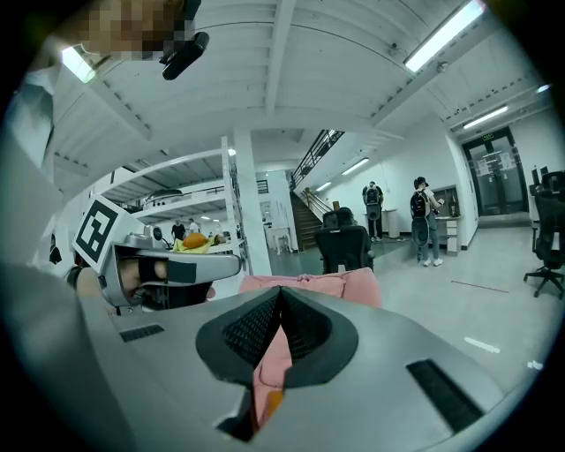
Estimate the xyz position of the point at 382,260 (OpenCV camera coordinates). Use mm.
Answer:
(1852, 683, 2072)

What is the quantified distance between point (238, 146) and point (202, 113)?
0.87m

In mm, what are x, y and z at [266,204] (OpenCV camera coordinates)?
(-483, -590, 3982)

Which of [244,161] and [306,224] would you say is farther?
[306,224]

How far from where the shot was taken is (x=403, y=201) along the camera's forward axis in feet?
8.92

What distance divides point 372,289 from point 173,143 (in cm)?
268.1

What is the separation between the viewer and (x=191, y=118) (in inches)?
58.23

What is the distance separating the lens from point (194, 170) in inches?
50.82

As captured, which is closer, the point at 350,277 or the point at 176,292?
the point at 176,292

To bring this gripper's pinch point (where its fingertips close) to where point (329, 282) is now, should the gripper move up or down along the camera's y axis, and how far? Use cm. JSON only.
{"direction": "down", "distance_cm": 20.8}

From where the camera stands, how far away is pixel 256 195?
5.183 feet

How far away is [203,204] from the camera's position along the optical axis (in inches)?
44.04

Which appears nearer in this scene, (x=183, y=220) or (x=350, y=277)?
(x=350, y=277)

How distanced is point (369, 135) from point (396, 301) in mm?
3045

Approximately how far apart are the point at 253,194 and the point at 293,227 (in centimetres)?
235.8

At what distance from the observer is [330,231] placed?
1.23 meters

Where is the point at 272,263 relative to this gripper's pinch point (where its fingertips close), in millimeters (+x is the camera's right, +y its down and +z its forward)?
(-227, 899, 3007)

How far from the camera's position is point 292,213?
3795 millimetres

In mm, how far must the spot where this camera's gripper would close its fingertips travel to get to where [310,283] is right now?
535

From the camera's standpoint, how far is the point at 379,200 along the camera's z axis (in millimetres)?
2941

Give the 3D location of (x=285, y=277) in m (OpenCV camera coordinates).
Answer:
(0.018, 0.280, 0.665)

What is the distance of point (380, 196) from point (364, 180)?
1253 millimetres

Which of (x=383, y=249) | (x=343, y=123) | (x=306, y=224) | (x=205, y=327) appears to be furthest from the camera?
(x=306, y=224)

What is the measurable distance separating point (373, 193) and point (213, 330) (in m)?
3.85

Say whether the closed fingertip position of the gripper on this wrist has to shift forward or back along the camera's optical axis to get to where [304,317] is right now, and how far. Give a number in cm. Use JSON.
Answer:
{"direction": "back", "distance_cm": 2.9}

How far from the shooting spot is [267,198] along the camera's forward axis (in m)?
3.96

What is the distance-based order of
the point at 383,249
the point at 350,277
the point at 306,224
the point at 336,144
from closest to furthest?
1. the point at 350,277
2. the point at 383,249
3. the point at 336,144
4. the point at 306,224
